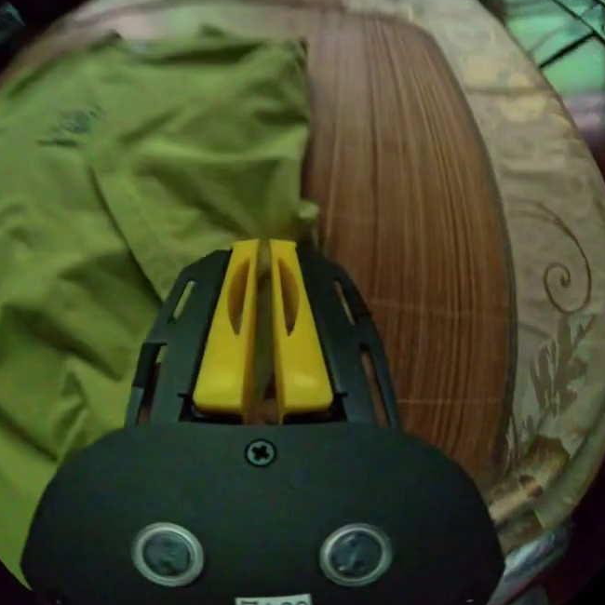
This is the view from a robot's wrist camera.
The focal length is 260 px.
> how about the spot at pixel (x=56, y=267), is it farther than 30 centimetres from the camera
no
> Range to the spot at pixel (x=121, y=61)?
It's 20.6 centimetres away.
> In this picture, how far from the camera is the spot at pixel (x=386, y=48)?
It's roughly 26.6 centimetres from the lens.
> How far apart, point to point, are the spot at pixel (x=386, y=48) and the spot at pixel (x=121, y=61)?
My estimate is 41.1 centimetres.
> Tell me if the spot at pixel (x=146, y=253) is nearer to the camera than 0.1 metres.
no
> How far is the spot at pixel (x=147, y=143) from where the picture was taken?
The camera is 18.8 centimetres from the spot at pixel (x=147, y=143).
